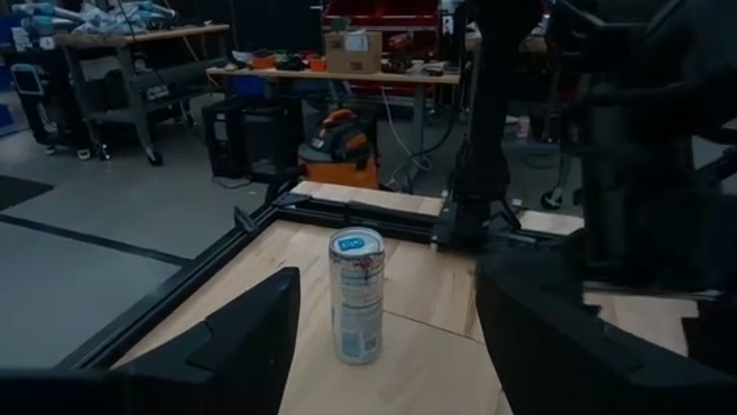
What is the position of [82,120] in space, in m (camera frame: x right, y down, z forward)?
(-2.451, -0.744, 3.524)

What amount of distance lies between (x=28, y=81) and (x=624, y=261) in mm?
4481

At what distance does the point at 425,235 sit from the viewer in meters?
0.742

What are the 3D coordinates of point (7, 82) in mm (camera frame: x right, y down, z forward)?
(-3989, -1376, 4504)

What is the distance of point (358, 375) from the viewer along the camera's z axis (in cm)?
42.8

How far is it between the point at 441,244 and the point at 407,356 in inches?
11.73

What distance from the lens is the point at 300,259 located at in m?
0.700

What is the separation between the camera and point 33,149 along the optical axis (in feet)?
12.514

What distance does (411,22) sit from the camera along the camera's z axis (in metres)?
3.910

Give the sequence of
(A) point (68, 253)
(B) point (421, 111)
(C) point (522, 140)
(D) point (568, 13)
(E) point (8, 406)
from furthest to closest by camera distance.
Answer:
(C) point (522, 140), (B) point (421, 111), (A) point (68, 253), (D) point (568, 13), (E) point (8, 406)

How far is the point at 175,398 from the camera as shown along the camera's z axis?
4.5 centimetres

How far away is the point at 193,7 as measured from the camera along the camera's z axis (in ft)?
14.941

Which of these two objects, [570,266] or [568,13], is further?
[568,13]

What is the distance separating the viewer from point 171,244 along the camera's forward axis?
91.84 inches

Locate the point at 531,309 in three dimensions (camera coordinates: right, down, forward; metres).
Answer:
(0.031, 0.020, 0.081)

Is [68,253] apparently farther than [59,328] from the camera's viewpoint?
Yes

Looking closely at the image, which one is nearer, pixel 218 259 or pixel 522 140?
pixel 218 259

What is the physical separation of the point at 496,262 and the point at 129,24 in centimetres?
389.7

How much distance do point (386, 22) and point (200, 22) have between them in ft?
5.898

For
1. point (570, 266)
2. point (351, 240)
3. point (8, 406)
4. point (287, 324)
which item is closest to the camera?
point (8, 406)

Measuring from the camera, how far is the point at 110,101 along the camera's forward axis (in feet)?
11.518

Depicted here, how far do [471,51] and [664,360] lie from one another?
2.928 metres

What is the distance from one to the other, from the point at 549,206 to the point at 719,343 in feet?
8.660
